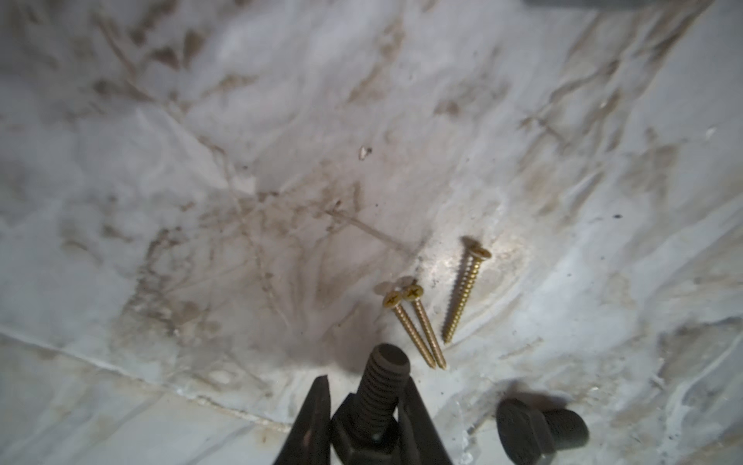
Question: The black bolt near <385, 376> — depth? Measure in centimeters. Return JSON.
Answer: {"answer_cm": 8.0}

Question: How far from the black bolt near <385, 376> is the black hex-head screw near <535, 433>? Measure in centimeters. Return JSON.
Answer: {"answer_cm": 7.1}

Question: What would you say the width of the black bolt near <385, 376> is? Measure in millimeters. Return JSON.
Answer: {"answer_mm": 13}

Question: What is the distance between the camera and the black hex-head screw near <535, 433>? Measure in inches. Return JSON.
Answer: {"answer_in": 4.0}

